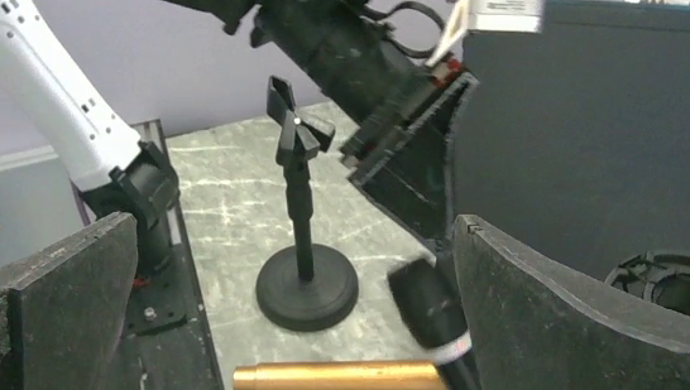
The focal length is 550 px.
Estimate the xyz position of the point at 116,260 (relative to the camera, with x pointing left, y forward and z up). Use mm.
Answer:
(55, 130, -16)

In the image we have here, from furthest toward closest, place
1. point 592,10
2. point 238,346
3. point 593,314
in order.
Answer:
point 238,346 > point 592,10 > point 593,314

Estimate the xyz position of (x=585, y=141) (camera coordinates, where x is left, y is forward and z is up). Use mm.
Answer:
(-208, 484, 47)

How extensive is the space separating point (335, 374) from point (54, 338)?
0.415 m

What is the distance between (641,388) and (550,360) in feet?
0.081

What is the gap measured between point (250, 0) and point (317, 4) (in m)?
0.040

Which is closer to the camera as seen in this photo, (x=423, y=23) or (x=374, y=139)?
(x=374, y=139)

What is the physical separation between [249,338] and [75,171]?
0.771 ft

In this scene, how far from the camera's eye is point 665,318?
0.082 metres

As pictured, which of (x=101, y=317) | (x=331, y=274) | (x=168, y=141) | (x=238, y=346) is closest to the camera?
(x=101, y=317)

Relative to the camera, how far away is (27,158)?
2.545ft

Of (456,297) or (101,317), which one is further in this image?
(456,297)

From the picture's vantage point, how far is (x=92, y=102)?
0.487m

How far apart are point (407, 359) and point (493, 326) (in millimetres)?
442

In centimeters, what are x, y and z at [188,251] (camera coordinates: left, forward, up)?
(18.4, 63.9, -6.6)

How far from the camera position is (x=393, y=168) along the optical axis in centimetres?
34.6

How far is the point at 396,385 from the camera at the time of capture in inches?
19.11

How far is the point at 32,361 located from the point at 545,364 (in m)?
0.086

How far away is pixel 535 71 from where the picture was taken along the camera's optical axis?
47.5cm

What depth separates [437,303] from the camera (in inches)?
15.62

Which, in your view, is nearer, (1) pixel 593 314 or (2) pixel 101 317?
(1) pixel 593 314

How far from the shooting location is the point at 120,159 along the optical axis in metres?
0.507

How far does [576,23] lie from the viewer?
45.8 cm
